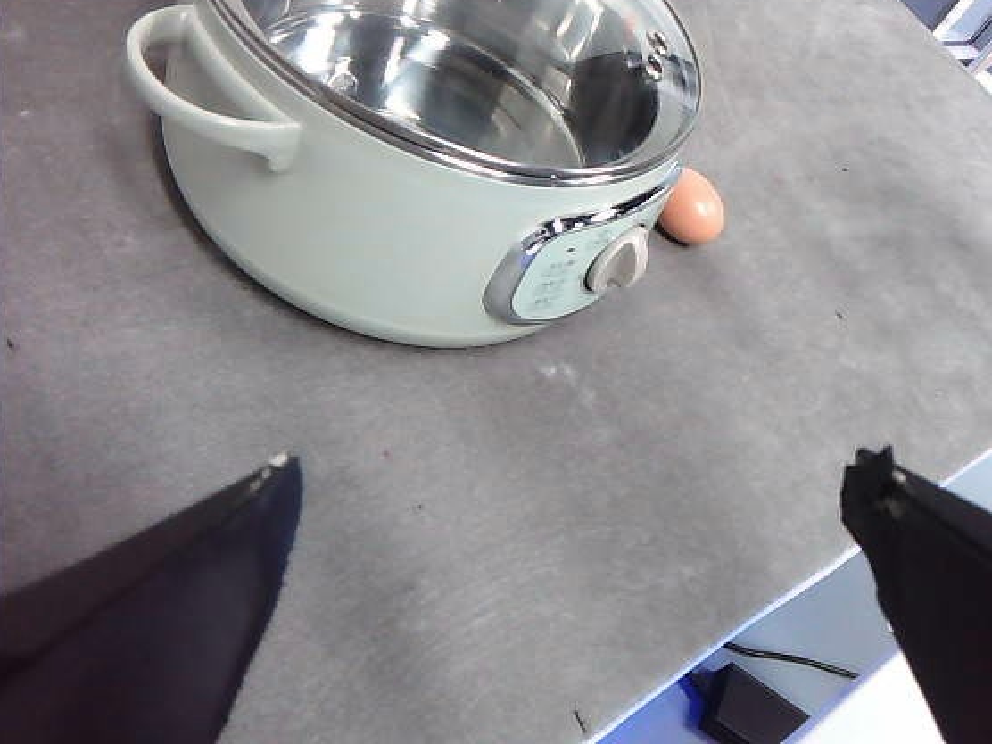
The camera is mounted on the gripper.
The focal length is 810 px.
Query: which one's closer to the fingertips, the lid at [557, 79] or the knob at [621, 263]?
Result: the knob
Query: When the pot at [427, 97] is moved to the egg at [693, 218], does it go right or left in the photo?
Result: right
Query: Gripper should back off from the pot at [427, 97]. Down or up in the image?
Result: down
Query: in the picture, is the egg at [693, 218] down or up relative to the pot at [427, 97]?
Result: down
